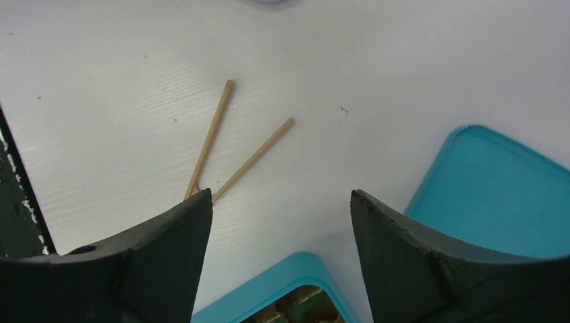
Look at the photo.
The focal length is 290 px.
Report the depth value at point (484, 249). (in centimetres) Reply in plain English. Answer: Estimated at 7.7 centimeters.
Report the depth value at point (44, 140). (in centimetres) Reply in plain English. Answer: Estimated at 27.1 centimeters.
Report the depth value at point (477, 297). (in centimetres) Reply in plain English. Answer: Estimated at 5.5 centimeters.
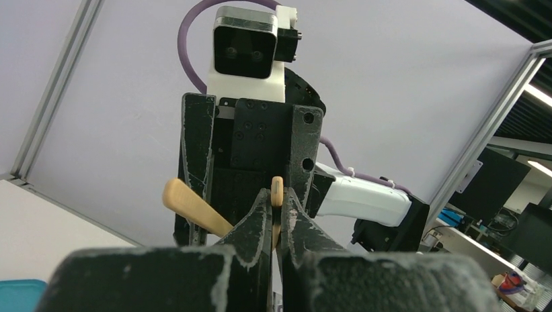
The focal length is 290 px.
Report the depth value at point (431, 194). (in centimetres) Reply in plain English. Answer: Estimated at 78.2 centimeters.
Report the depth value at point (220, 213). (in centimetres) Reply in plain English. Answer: Estimated at 20.8 centimeters.
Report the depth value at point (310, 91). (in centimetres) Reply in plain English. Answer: Estimated at 28.4 centimeters.
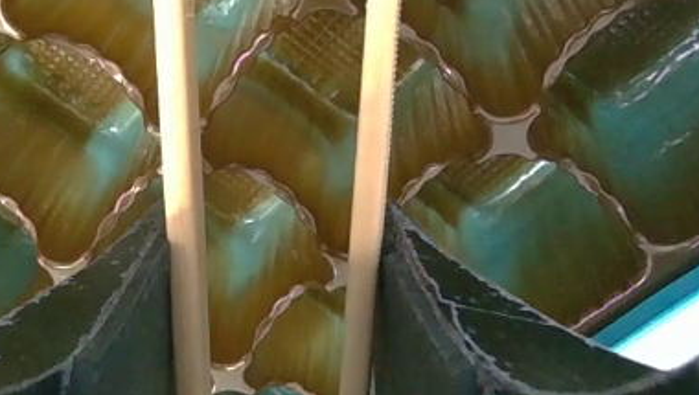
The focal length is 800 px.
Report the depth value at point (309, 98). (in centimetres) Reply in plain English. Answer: Estimated at 18.3 centimeters.
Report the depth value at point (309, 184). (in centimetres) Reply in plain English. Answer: Estimated at 17.0 centimeters.
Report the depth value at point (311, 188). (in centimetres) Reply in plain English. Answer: Estimated at 17.0 centimeters.
